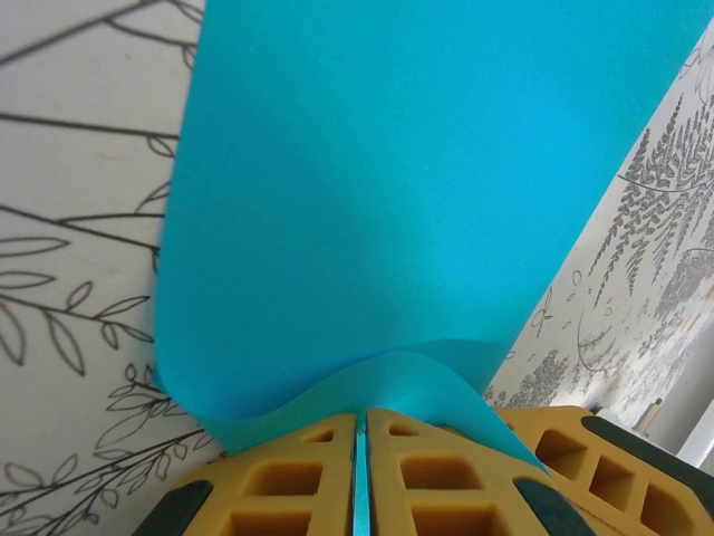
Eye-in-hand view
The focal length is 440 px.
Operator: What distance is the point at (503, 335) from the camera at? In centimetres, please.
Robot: 11.4 centimetres or so.
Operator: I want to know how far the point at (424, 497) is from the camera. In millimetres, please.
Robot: That's 59 millimetres.
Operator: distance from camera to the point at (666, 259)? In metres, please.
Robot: It's about 0.216 metres away.
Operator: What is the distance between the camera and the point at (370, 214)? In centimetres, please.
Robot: Maybe 6.9 centimetres.
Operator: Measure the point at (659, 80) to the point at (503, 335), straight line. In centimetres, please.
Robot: Roughly 7.0 centimetres in a straight line.
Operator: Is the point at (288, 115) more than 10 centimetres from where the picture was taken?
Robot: No.
